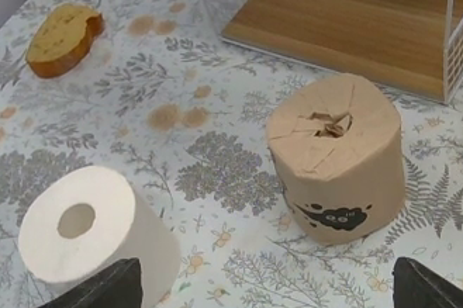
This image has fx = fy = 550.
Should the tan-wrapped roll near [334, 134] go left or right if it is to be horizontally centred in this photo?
Left.

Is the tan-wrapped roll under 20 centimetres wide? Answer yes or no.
Yes.

